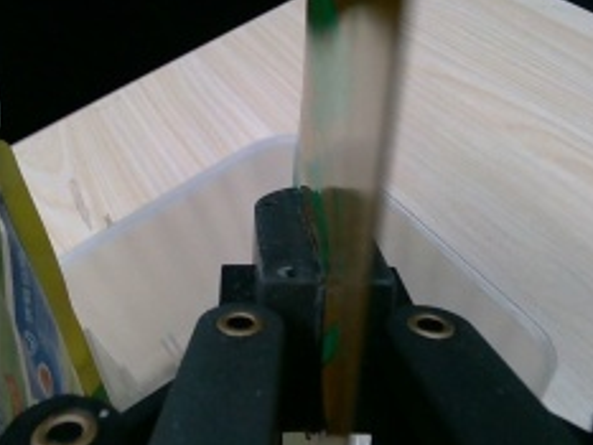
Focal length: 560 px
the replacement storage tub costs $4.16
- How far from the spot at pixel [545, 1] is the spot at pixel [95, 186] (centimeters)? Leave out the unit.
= 33.3
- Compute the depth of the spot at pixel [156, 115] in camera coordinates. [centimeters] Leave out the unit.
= 37.5
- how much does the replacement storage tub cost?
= it costs $4.16.
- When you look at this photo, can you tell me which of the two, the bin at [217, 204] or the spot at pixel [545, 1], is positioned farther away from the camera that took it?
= spot at pixel [545, 1]
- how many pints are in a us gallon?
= 8 pints
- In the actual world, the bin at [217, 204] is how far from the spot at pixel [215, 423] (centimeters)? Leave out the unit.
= 16.8
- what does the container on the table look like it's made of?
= it looks like translucent plastic.
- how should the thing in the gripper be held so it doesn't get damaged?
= grip it gently, don't squeeze hard
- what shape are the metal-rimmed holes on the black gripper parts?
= they're round, like little rings.
